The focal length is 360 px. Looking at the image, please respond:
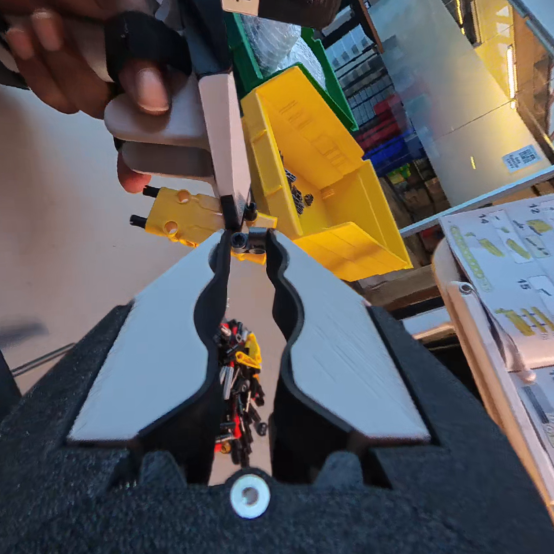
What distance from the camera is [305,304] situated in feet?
0.31

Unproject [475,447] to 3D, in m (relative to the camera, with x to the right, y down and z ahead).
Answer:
(0.034, 0.030, 0.065)

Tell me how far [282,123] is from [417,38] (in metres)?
5.61

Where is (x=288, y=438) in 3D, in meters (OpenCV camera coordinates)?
(0.002, 0.035, 0.078)

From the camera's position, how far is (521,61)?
409.1cm

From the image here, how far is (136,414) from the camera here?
66mm

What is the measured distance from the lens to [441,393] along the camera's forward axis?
75 millimetres

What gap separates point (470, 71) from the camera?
4303 millimetres

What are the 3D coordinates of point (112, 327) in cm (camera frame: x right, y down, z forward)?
(-4.0, 1.2, 8.4)

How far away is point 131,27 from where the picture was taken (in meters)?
0.14

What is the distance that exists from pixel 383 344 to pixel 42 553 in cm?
7.0

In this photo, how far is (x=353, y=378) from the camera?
7.6cm

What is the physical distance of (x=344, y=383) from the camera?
7.5cm

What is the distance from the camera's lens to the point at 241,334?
296mm
